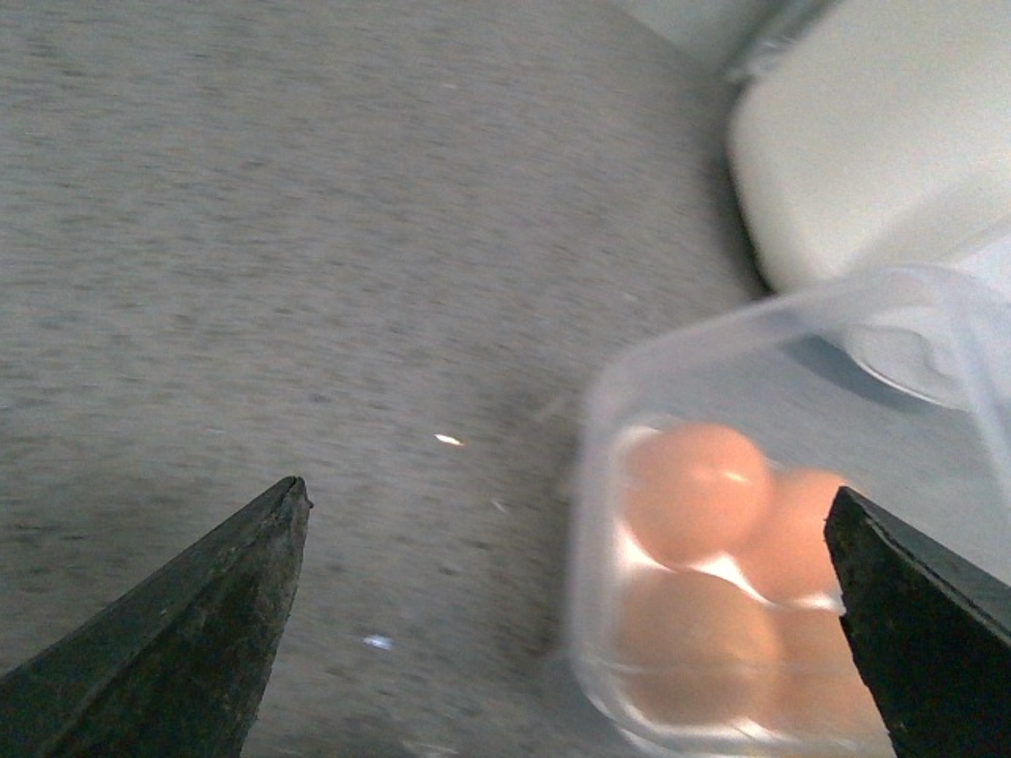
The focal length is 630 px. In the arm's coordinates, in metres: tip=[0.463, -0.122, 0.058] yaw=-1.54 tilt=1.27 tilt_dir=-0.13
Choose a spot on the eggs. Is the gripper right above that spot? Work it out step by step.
Eggs: pixel (695, 491)
Going straight down, the gripper lands at: (385, 656)
Gap right in the picture ≈ 0.064 m
Gap up in the picture ≈ 0.038 m
Picture right, in the arm's axes = (cos(yaw), sin(yaw)) = (cos(-1.54), sin(-1.54)) = (0.031, -1.000)
Picture up, in the arm's axes = (-sin(yaw), cos(yaw)) = (1.000, 0.031)
Move = gap right * picture right + gap up * picture up = 0.064 * (0.031, -1.000) + 0.038 * (1.000, 0.031) = (0.040, -0.063) m
Goal = tip + move = (0.463, -0.122) + (0.040, -0.063) = (0.503, -0.185) m
Length of the move = sqrt(0.040^2 + (-0.063)^2) = 0.075 m
Lined up (within 0.02 m)? 0.075 >= 0.02, so no
